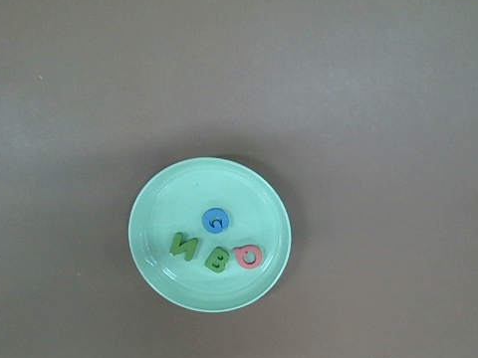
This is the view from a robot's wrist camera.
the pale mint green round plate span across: 19.7 centimetres
